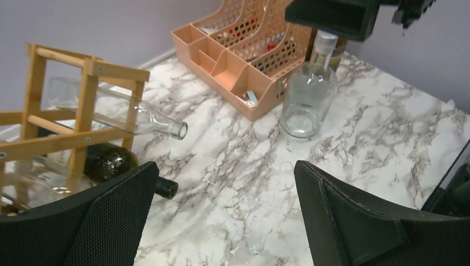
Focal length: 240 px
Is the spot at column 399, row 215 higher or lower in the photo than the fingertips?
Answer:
lower
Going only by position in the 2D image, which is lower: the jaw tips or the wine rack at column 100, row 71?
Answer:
the jaw tips
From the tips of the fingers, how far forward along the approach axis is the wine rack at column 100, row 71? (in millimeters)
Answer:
207
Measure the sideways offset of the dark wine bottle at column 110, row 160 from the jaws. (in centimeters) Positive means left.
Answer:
19.7
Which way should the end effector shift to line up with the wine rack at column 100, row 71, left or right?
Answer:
left
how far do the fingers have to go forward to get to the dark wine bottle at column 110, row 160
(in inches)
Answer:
5.4
